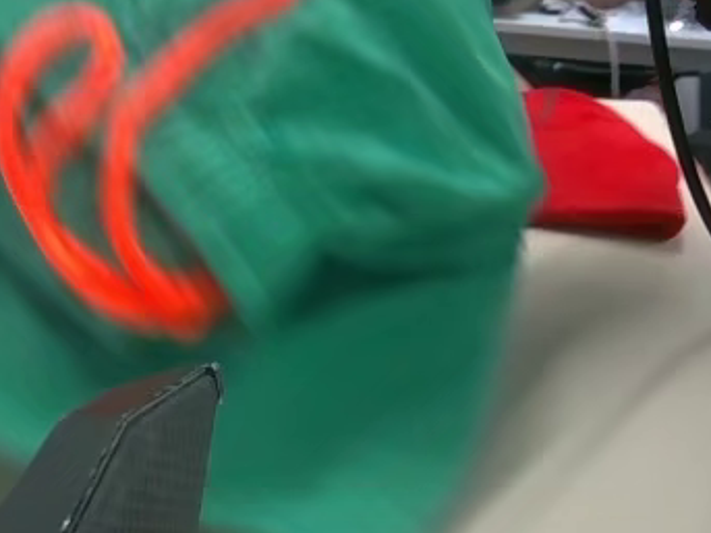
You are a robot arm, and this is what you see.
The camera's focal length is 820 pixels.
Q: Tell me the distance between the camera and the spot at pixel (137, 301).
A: Depth: 0.194 meters.
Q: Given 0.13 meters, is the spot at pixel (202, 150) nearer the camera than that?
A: no
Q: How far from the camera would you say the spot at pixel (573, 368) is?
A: Roughly 0.314 meters.
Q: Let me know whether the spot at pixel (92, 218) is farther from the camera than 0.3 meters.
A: no
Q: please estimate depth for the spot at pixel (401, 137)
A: The depth is 0.208 meters.
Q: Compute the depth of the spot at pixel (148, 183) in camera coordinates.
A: About 0.194 meters from the camera.
